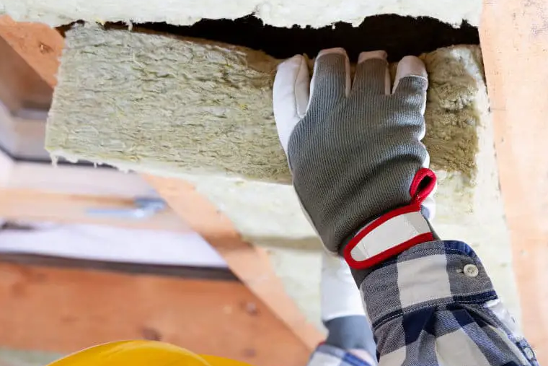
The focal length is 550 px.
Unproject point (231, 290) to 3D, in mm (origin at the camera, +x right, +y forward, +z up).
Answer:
(-125, 1639, -318)

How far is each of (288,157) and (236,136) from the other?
0.25 feet

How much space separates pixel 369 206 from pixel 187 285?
1.11 m

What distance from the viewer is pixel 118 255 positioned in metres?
1.60

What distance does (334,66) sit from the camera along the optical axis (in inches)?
26.8

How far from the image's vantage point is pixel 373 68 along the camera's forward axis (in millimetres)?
685

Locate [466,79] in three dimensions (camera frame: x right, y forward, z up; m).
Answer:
(0.23, 0.65, 0.12)

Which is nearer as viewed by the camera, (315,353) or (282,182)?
(282,182)

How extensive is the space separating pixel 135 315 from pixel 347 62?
4.12ft

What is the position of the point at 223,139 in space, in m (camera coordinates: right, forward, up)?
(-0.07, 0.73, 0.06)

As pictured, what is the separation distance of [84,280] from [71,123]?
1.04 meters

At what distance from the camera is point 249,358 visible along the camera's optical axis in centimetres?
175

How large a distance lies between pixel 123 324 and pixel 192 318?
21cm

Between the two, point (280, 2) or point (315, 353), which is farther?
point (315, 353)

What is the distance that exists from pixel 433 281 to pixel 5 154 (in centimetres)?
104

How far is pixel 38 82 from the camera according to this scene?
3.83 ft

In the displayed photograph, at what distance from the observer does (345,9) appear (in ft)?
1.90

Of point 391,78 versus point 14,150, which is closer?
point 391,78

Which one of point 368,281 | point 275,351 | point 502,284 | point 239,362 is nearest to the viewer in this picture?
point 368,281

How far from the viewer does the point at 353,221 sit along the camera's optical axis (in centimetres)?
64

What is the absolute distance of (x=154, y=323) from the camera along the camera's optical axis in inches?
66.9

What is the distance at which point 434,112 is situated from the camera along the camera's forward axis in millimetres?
677

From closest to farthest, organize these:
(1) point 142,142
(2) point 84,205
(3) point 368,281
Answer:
1. (3) point 368,281
2. (1) point 142,142
3. (2) point 84,205
